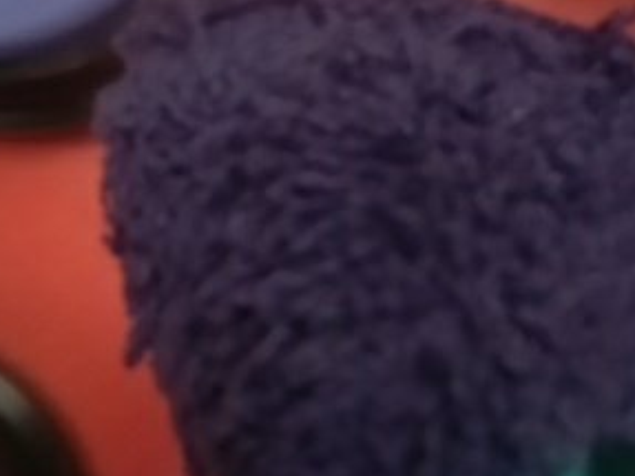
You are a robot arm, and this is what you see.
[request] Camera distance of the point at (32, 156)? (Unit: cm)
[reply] Estimated at 16 cm.
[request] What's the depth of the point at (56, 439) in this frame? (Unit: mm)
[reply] Around 151 mm.
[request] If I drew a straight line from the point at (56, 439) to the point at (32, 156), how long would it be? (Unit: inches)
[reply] Approximately 2 in.
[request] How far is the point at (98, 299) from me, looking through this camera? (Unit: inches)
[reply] I'd say 6 in.
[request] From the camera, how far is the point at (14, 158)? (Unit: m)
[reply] Close to 0.16 m.
